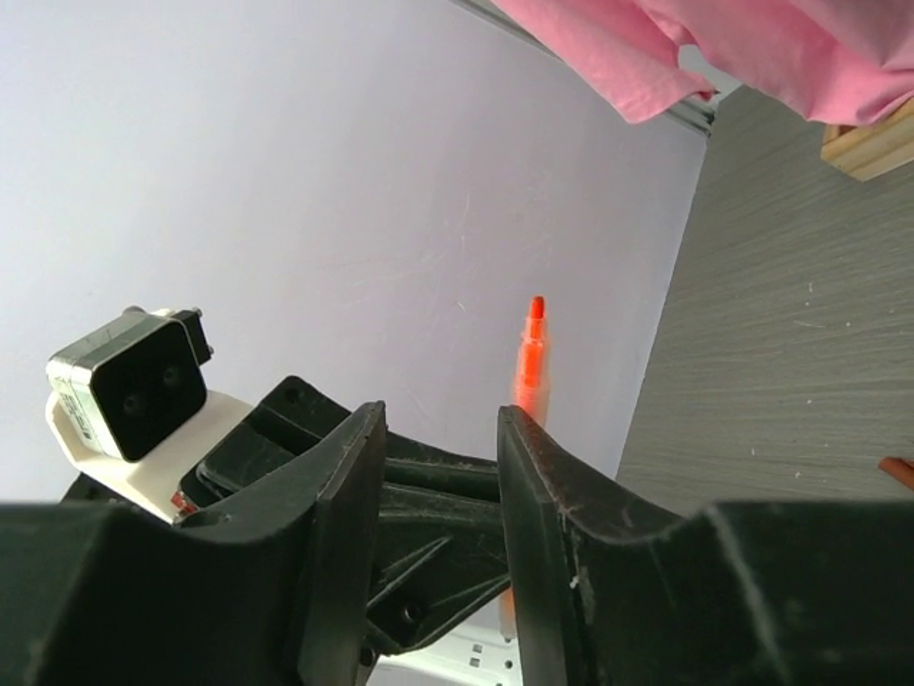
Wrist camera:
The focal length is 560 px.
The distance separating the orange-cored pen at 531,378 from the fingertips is 2.6 cm.
